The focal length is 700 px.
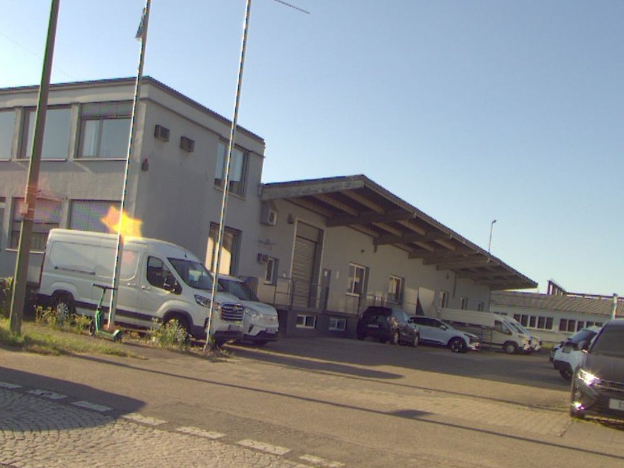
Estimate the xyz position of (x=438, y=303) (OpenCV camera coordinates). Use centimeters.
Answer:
(982, 534, 5644)

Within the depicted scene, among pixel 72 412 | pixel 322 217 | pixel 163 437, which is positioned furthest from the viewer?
pixel 322 217

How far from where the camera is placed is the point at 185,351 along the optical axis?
48.4ft

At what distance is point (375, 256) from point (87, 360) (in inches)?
1255

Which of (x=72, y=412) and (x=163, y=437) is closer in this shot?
(x=163, y=437)

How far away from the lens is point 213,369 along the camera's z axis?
1300 cm

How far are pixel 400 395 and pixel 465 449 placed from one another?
428 centimetres

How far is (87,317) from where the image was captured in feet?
58.4

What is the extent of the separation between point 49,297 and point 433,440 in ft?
42.8

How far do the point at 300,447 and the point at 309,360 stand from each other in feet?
34.1

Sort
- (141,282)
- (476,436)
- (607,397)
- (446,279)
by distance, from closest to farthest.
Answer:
1. (476,436)
2. (607,397)
3. (141,282)
4. (446,279)

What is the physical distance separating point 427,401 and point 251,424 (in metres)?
4.72

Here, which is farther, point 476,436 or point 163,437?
point 476,436

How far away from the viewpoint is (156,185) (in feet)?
75.2

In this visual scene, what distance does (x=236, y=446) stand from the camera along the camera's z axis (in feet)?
21.9

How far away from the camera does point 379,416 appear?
30.9 feet

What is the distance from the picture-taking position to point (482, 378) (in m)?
18.0

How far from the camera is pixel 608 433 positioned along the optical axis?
1073cm

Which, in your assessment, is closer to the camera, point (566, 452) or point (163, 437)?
point (163, 437)

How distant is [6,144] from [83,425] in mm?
23518

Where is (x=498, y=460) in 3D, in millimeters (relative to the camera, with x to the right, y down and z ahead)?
(2008, 2356, 7626)

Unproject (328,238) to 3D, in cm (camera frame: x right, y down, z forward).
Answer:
(80, 25, 3610)

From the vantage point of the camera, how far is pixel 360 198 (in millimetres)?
31260
